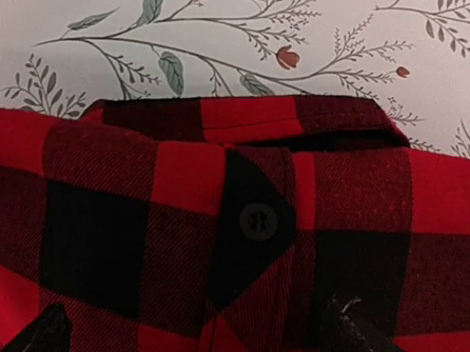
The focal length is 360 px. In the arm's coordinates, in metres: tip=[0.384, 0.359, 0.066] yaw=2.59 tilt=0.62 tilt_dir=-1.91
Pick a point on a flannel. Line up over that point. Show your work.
Flannel: pixel (168, 234)
Going straight down, the gripper lands at: (197, 317)
Error right in the picture ≈ -0.009 m
Error up in the picture ≈ 0.025 m
Picture right, in the arm's axes = (cos(yaw), sin(yaw)) = (cos(2.59), sin(2.59)) = (-0.852, 0.524)
Picture up, in the arm's axes = (-sin(yaw), cos(yaw)) = (-0.524, -0.852)
Move = error right × picture right + error up × picture up = -0.009 × (-0.852, 0.524) + 0.025 × (-0.524, -0.852) = (-0.005, -0.026) m
New position = tip + move = (0.384, 0.359) + (-0.005, -0.026) = (0.379, 0.333) m
Distance to move = √((-0.005)² + (-0.026)²) = 0.026 m
Lined up before the move (within 0.02 m)? 0.026 ≥ 0.02, so no
